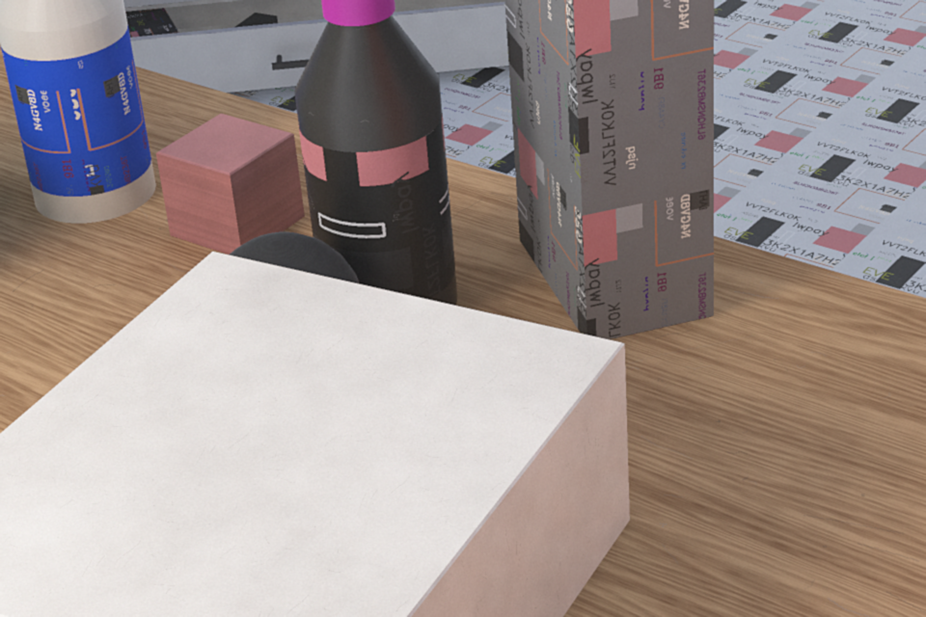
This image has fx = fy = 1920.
- What's the depth to the block at (231,183)?
A) 34.9 inches
B) 16.8 inches
- A
- Please verify whether the lens is less than 20 inches from the bottle at (377,152).
A) No
B) Yes
- A
- Camera-to-point (313,354) range?
A) 27.1 inches
B) 51.1 inches
- A
- Give me the range from the camera to point (413,466).
A) 24.7 inches
B) 6.5 inches
C) 12.7 inches
D) 48.3 inches
- A
- Which has the larger depth value, point (726,380) or point (422,400)?
A) point (422,400)
B) point (726,380)
- B
- How far is point (422,400) away from the block at (231,183)?
A) 2.5 inches
B) 10.3 inches
C) 5.1 inches
- B
- Guess how far point (877,577) is from the lens.
A) 27.1 inches
B) 9.8 inches
C) 13.8 inches
D) 19.3 inches
- A
- Tell me the distance from the viewpoint to point (214,450).
A) 25.3 inches
B) 15.1 inches
C) 42.5 inches
D) 71.3 inches
- A
